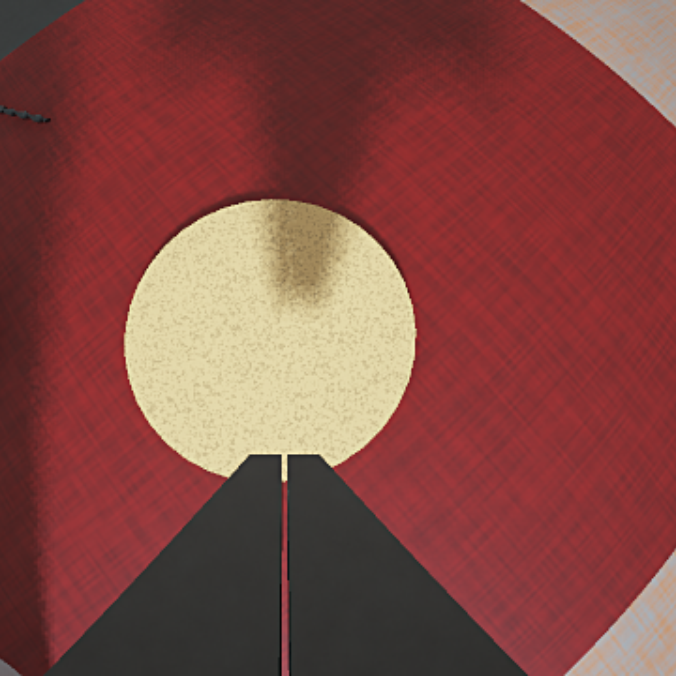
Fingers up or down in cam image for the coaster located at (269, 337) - up
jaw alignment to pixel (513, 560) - right by 69 mm and down by 41 mm
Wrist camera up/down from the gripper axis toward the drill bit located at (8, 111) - up
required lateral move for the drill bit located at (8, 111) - left
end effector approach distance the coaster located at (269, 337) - 55 mm
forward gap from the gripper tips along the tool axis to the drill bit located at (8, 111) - 108 mm
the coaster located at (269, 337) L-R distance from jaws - left by 4 mm
